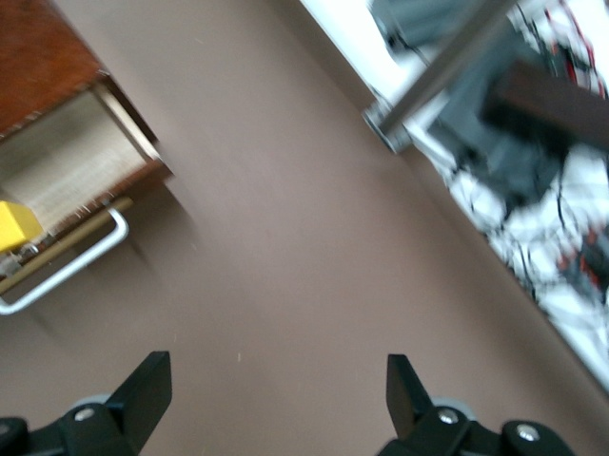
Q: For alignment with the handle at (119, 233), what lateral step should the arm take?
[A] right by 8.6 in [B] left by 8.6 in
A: B
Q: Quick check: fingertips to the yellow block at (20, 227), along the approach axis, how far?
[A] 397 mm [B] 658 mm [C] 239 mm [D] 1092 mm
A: C
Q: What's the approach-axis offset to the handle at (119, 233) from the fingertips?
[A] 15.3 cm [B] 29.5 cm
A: B
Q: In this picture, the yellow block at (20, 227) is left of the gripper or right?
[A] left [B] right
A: A
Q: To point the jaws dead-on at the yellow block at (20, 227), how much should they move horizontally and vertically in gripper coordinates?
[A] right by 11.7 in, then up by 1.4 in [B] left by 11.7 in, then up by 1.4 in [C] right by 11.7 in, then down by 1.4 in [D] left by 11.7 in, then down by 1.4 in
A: B
